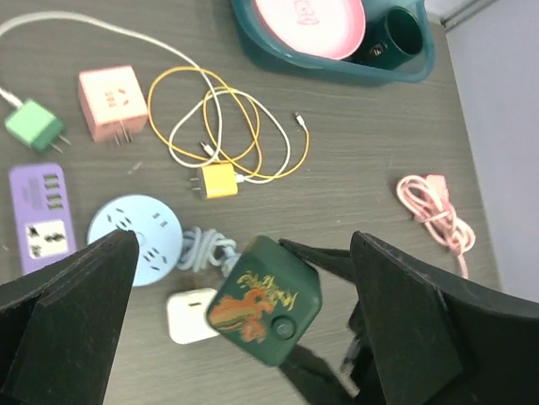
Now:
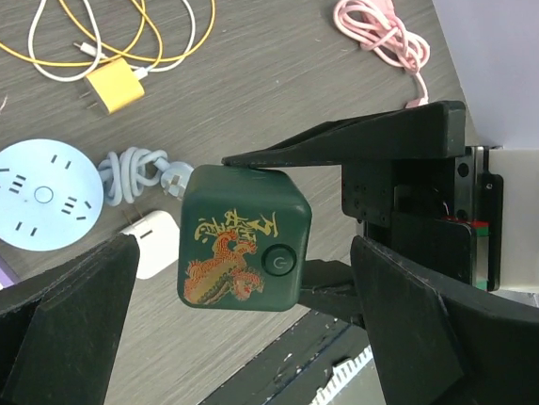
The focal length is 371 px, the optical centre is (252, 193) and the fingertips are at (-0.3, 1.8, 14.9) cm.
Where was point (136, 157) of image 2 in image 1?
[214, 238]
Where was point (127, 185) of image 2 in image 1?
[199, 256]
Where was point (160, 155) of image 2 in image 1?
[230, 244]
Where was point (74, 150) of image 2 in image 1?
[173, 215]
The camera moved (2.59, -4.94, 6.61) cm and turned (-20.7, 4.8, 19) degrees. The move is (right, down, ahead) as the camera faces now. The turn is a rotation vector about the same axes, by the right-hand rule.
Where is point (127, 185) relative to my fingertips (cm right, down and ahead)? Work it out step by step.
Same point in image 1: (199, 256)
Lens distortion: small
Corrected for the turn = (199, 256) rotated by (20.7, -4.8, -19) degrees = (169, 142)
Disparity in y = 142 − 185 = -43 px
Pixels from centre = 142 − 193 = -51 px
Depth = (focal length × move down − pixels from centre × move ahead) / disparity = (371 × (-4.94) − (-51) × 6.61) / (-43) = (-1832.74 − (-337.11)) / (-43) = -1495.63 / (-43) = 34.8 cm
Right of the camera = (x − centre x) × depth / focal length = (127 − 252) × 34.8 / 371 = -11.7 cm
Down from the camera = (y − centre y) × depth / focal length = (185 − 193) × 34.8 / 371 = -0.8 cm
From the fingertips = (right, down, depth) − fingertips = (-11.7, -0.8, 34.8) − (-0.3, 1.8, 14.9) = (-11.4, -2.6, 19.9) cm
Would closing now pinch that exact spot? no
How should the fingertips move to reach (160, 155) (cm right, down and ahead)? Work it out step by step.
Same point in image 1: (230, 244)
Lens distortion: small
Corrected for the turn = (230, 244) rotated by (20.7, -4.8, -19) degrees = (194, 120)
Disparity in y = 120 − 155 = -35 px
Pixels from centre = 120 − 193 = -73 px
Depth = (focal length × move down − pixels from centre × move ahead) / disparity = (371 × (-4.94) − (-73) × 6.61) / (-35) = (-1832.74 − (-482.53)) / (-35) = -1350.21 / (-35) = 38.6 cm
Right of the camera = (x − centre x) × depth / focal length = (160 − 252) × 38.6 / 371 = -9.6 cm
Down from the camera = (y − centre y) × depth / focal length = (155 − 193) × 38.6 / 371 = -4.0 cm
From the fingertips = (right, down, depth) − fingertips = (-9.6, -4.0, 38.6) − (-0.3, 1.8, 14.9) = (-9.3, -5.8, 23.7) cm
Would closing now pinch that exact spot? no
